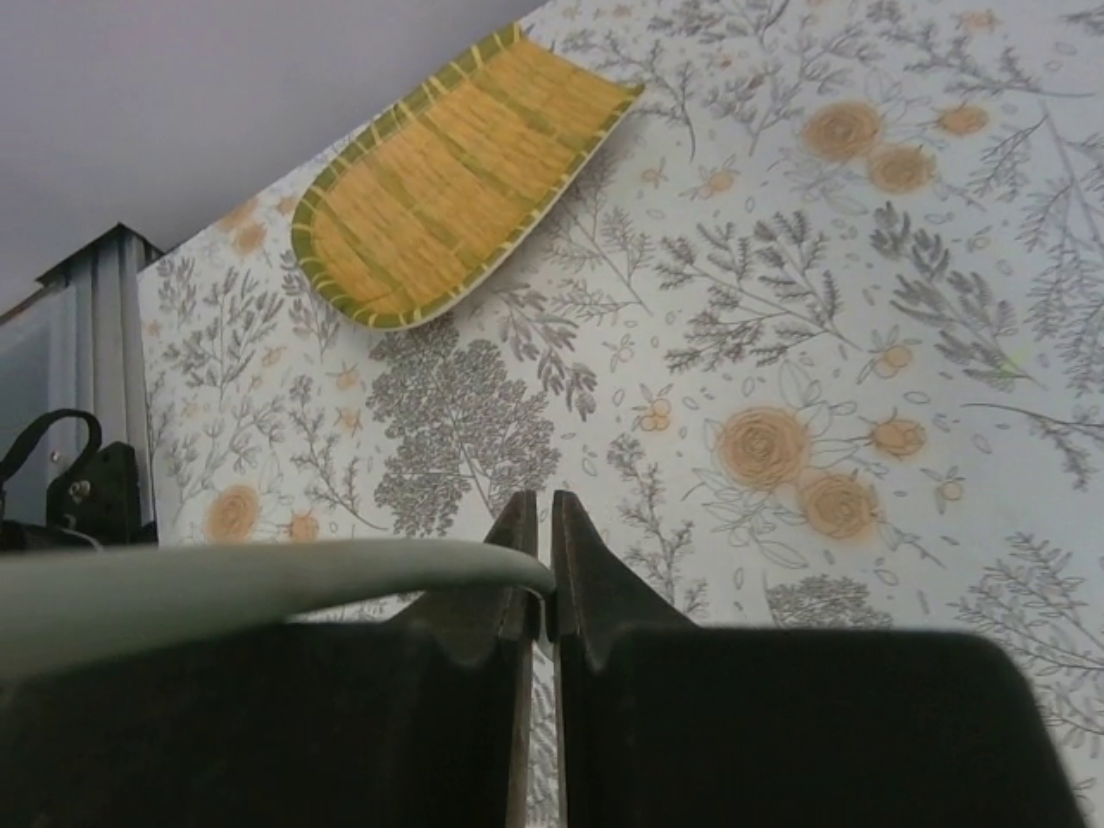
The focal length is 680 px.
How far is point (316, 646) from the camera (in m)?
0.034
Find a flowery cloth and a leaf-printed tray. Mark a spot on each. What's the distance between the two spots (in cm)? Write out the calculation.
Flowery cloth: pixel (796, 335), depth ≈ 32.0 cm
Leaf-printed tray: pixel (423, 206), depth ≈ 43.6 cm
Offset across the image ≈ 22.1 cm
Depth offset = 43.6 - 32.0 = 11.6 cm
Total distance = √(offset across the image² + depth offset²) = √(22.1² + 11.6²) = 25.0 cm
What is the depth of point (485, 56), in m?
0.439
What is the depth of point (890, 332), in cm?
30.4
